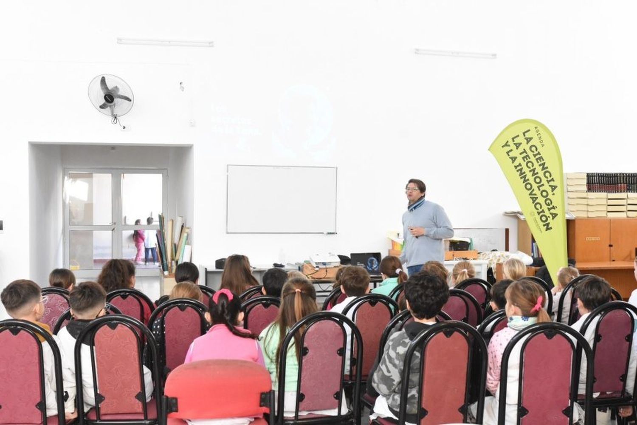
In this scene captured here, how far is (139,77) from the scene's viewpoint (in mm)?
7852

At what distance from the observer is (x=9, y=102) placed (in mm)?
7648

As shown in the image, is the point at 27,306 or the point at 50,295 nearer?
the point at 27,306

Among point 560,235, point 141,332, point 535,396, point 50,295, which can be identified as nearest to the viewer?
point 535,396

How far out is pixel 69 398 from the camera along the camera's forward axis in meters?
2.96

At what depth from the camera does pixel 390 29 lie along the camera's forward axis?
8.47m

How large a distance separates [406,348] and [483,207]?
6249mm

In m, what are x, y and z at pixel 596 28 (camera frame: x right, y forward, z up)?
(3.76, 9.10, 2.48)

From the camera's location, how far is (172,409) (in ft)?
7.43

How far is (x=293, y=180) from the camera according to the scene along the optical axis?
27.0ft

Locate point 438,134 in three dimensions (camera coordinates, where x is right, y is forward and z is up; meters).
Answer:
(1.53, 8.61, 1.00)

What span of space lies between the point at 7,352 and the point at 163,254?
598cm

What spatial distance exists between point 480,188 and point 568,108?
1651 millimetres

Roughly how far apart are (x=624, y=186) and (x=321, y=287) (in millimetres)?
4218

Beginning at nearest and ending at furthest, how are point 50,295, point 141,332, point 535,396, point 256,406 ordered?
point 256,406, point 535,396, point 141,332, point 50,295

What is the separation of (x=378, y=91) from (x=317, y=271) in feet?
8.28

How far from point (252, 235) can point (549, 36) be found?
4.72 metres

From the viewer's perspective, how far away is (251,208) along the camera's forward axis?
26.7ft

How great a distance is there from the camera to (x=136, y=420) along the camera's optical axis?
117 inches

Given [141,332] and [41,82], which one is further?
[41,82]

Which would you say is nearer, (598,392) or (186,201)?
(598,392)

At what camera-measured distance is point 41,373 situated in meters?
2.81

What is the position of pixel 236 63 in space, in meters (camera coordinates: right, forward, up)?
(-0.98, 8.10, 1.79)
